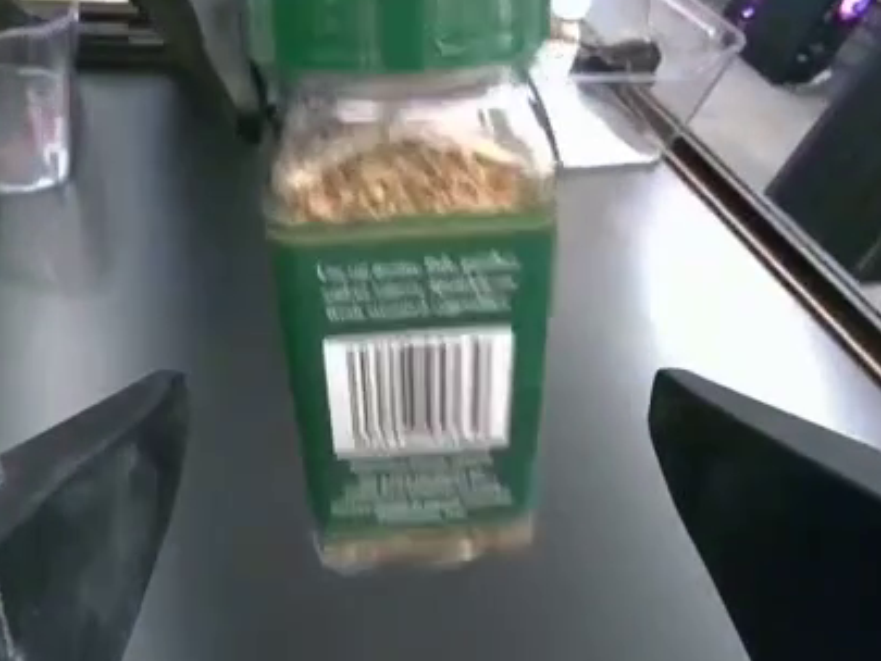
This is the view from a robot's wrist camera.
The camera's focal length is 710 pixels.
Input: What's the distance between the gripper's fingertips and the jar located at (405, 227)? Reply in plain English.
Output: The gap between the jaw tips and the jar located at (405, 227) is about 3.0 cm.
